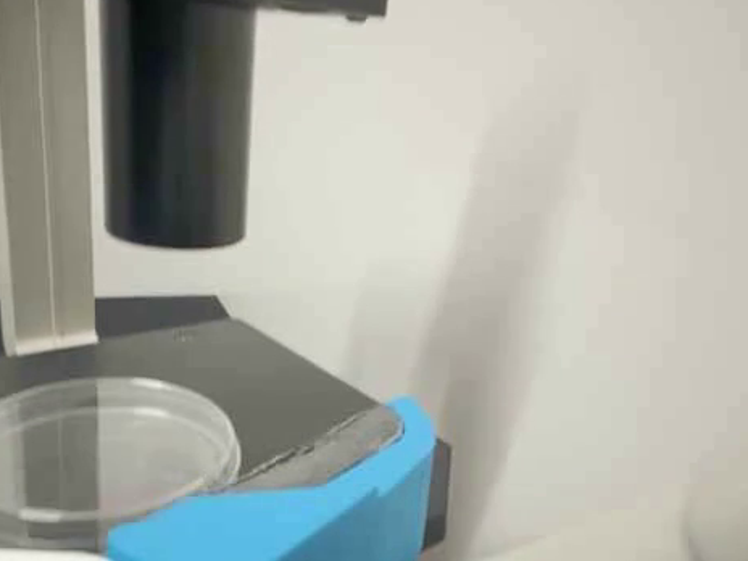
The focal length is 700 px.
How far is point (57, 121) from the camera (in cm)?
32.8
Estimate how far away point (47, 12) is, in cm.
30.6
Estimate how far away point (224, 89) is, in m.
0.200
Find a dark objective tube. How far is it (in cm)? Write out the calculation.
Pixel: (178, 55)
Edges: (178, 0), (178, 247)
Size in pixels = 247 - 0 = 247 px
Actual size ~ 6.6 cm
Distance from the camera = focal length * actual size / size in pixels = 700 * 6.6 / 247 = 18.7 cm
